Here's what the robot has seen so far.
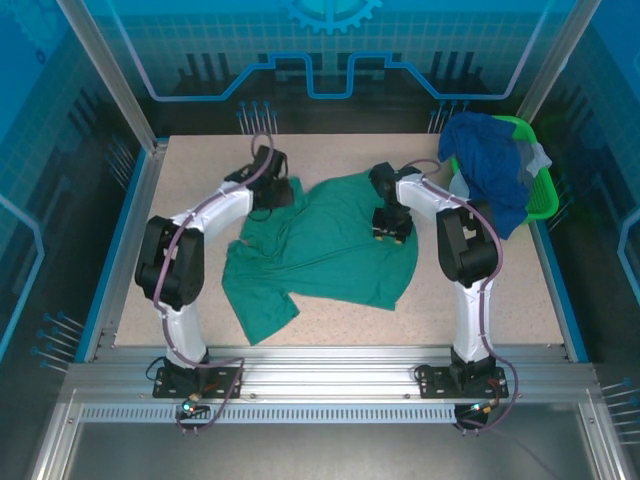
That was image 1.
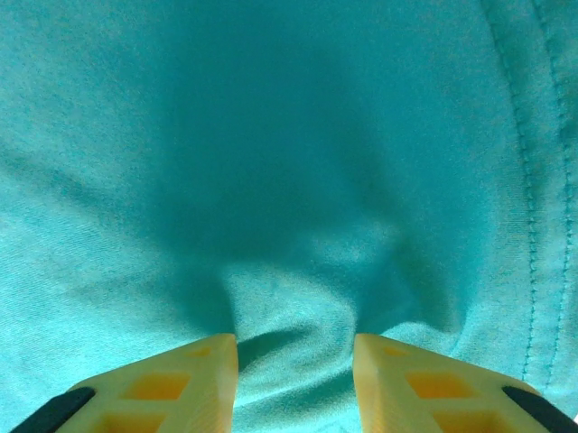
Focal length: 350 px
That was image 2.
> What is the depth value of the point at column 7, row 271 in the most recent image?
3.6in, roughly.
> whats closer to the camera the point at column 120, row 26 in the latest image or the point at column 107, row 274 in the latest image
The point at column 120, row 26 in the latest image, it seems.
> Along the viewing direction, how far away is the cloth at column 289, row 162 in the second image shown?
Maybe 3.1in.
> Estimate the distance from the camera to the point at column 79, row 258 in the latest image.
3.5in or so.
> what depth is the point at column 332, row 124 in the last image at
It's roughly 3.0in from the lens.
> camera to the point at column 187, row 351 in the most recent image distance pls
3.1in from the camera.
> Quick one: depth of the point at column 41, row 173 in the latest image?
About 3.1in from the camera.
